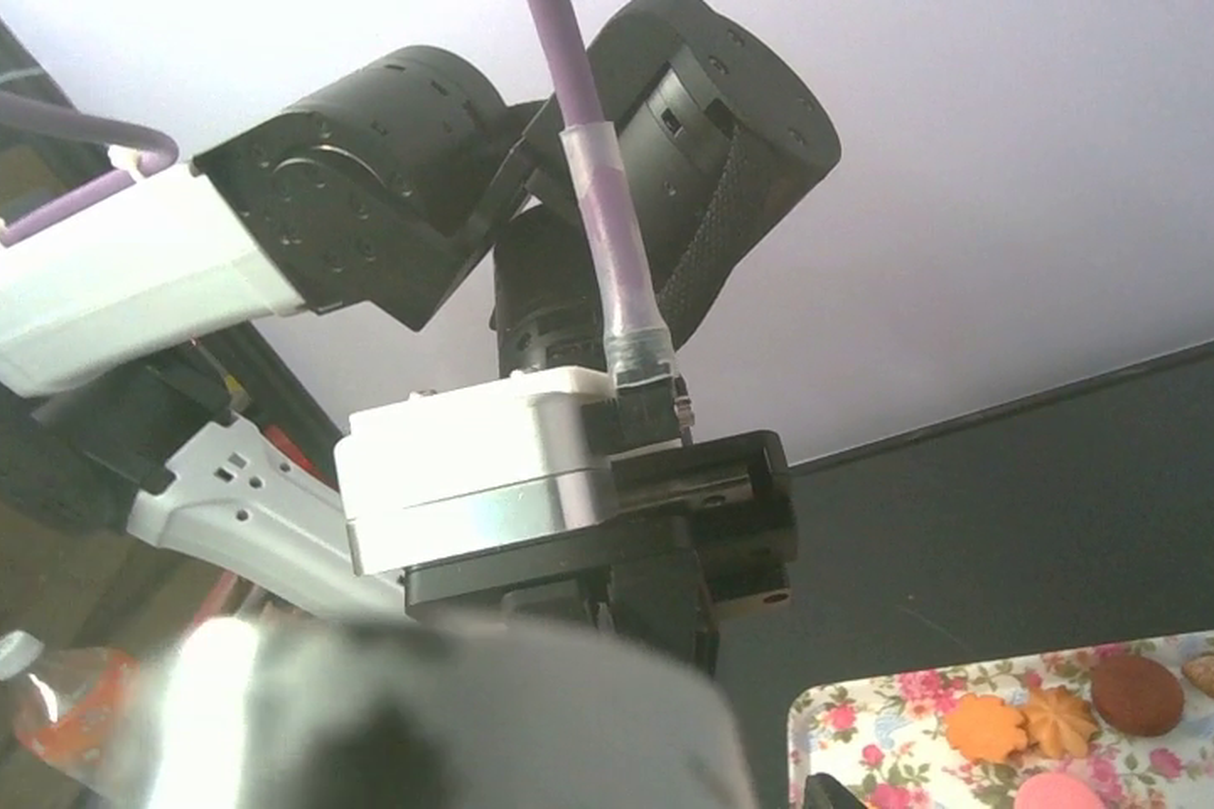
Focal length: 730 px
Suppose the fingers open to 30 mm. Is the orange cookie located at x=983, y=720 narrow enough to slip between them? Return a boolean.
False
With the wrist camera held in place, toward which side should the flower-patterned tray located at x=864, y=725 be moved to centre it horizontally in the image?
Left.
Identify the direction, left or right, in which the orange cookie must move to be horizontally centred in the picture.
Left.
